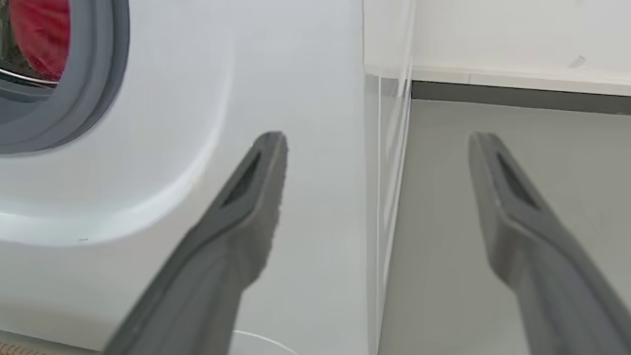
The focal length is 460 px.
Looking at the spot at pixel (607,212) and the spot at pixel (469,64), what sits nearer the lens is the spot at pixel (607,212).
Of the spot at pixel (15,141) and the spot at pixel (444,205), the one nearer the lens is the spot at pixel (15,141).
For the spot at pixel (343,153) versus the spot at pixel (100,270), the deeper object is the spot at pixel (100,270).
The segment joining the spot at pixel (444,205) and the spot at pixel (356,167) has a length of 487 mm.
The distance from the camera to the spot at pixel (356,167) is 269 mm.
